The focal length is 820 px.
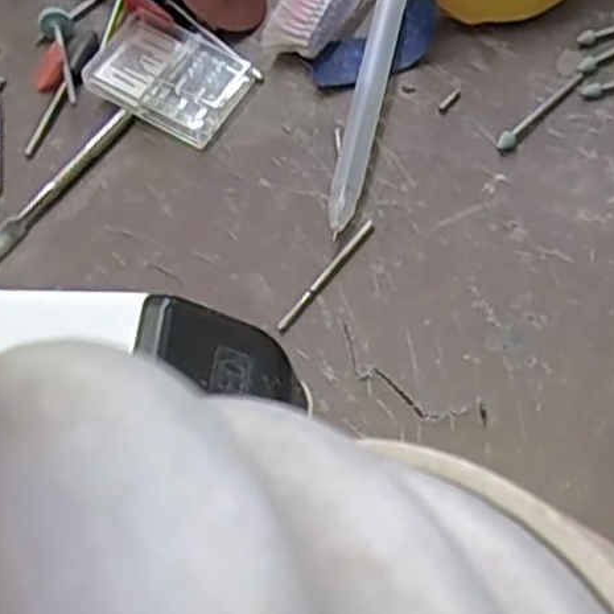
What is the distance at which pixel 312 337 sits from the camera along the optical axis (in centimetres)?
23.2

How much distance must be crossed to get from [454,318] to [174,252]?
0.086 meters

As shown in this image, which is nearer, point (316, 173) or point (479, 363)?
point (479, 363)

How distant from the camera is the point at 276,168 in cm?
26.5

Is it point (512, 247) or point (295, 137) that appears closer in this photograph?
point (512, 247)

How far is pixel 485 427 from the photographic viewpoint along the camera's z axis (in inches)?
8.23

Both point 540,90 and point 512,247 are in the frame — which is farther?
point 540,90

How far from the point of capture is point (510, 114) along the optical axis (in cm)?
26.5

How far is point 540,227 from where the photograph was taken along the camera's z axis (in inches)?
9.48

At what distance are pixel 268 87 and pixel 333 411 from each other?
0.122m

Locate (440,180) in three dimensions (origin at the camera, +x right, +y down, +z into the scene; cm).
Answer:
(4.2, -3.9, 25.4)

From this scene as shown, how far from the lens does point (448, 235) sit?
0.243 meters

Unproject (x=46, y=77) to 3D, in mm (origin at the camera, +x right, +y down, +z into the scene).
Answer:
(-85, -76, 292)

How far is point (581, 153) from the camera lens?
25.2 centimetres

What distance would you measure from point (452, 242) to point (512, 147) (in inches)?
1.59

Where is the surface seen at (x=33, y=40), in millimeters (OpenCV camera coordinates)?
(-94, -92, 307)

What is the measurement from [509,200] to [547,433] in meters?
0.077

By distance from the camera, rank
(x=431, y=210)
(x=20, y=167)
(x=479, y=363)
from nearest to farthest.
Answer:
(x=479, y=363), (x=431, y=210), (x=20, y=167)

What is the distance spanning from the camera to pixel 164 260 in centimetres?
25.1

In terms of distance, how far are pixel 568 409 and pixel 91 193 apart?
0.160 m

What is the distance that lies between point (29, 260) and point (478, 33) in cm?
16.4

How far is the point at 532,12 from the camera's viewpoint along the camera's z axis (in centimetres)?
27.8

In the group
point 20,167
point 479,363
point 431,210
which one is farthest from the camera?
point 20,167
